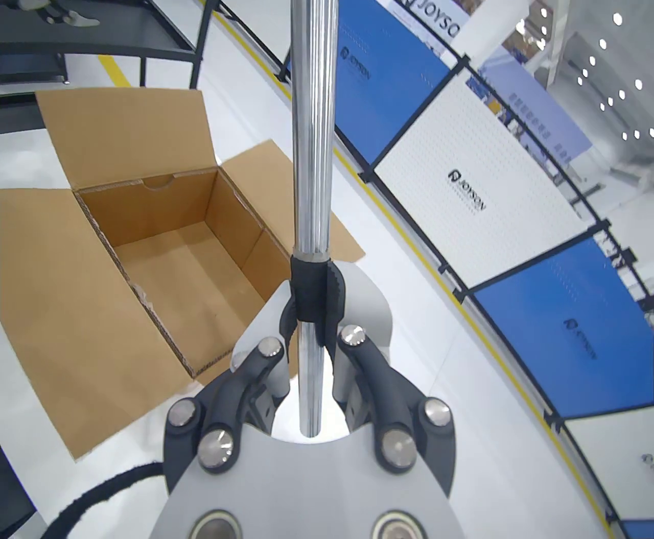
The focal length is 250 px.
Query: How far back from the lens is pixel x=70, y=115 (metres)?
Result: 0.3 m or so.
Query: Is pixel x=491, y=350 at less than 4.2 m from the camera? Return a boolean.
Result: True
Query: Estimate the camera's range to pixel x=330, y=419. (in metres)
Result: Roughly 0.5 m.
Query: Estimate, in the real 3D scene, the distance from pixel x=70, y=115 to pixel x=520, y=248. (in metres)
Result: Around 2.5 m, point to point.
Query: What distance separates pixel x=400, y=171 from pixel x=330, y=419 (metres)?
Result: 2.3 m
